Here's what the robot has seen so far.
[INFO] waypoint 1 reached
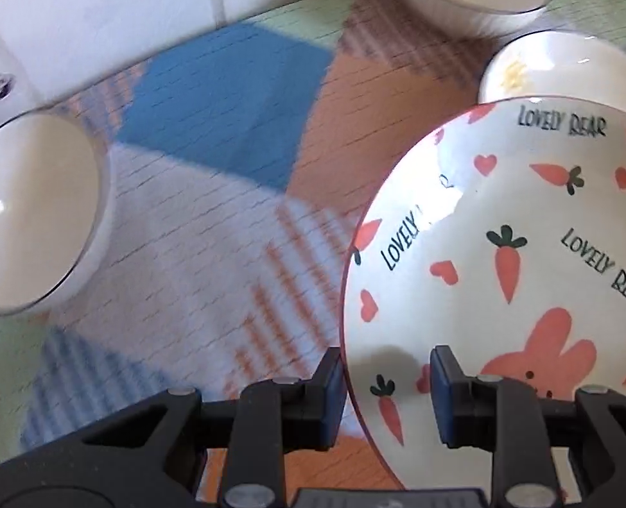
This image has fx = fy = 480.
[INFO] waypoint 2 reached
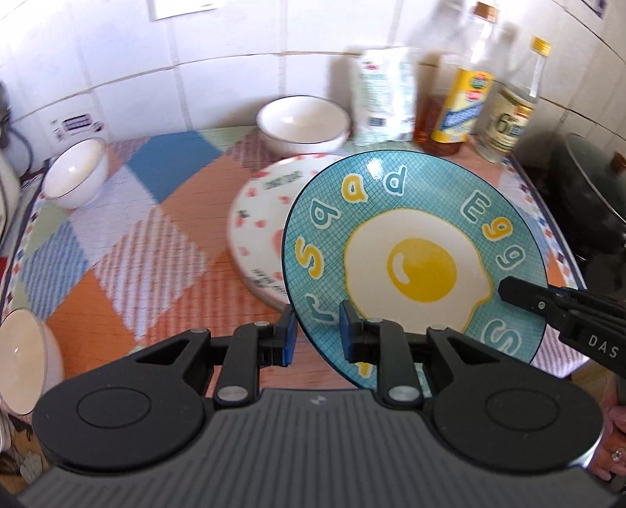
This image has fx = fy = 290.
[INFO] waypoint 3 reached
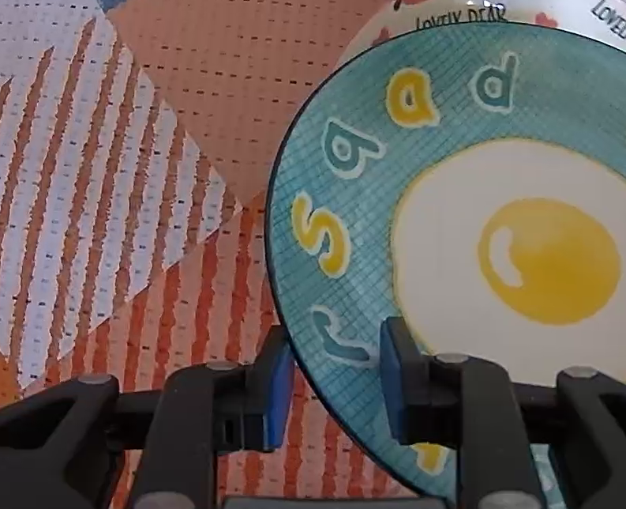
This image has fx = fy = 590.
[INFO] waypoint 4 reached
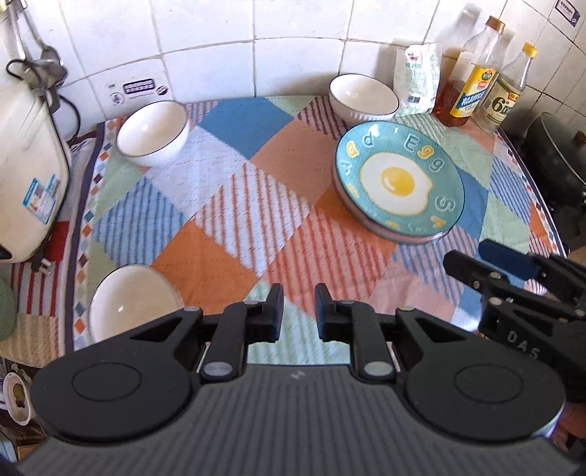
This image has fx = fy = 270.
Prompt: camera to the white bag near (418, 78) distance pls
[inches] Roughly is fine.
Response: 16 in

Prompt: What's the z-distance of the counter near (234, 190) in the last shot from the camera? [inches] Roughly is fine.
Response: 15 in

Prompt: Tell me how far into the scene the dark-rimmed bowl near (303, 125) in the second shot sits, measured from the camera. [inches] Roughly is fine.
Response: 16 in

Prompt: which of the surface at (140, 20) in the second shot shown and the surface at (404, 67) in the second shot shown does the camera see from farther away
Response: the surface at (404, 67) in the second shot shown

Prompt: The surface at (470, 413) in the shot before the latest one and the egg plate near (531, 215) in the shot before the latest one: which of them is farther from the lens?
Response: the egg plate near (531, 215) in the shot before the latest one

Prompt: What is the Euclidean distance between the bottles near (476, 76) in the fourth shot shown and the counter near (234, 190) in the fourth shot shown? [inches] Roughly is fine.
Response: 19 in

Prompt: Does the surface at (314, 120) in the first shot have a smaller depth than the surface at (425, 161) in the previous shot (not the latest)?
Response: no

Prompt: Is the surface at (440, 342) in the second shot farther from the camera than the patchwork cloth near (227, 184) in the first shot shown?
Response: no

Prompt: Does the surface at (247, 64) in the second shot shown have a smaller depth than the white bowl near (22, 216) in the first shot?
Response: no

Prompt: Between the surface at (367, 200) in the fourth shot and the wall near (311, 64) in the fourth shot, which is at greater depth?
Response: the wall near (311, 64) in the fourth shot

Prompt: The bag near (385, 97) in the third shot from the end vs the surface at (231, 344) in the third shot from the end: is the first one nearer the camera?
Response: no

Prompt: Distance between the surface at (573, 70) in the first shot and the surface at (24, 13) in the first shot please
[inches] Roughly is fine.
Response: 16 in

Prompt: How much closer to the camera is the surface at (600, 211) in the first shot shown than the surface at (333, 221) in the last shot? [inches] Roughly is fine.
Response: 8 in

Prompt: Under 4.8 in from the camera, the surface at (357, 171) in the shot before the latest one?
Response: no

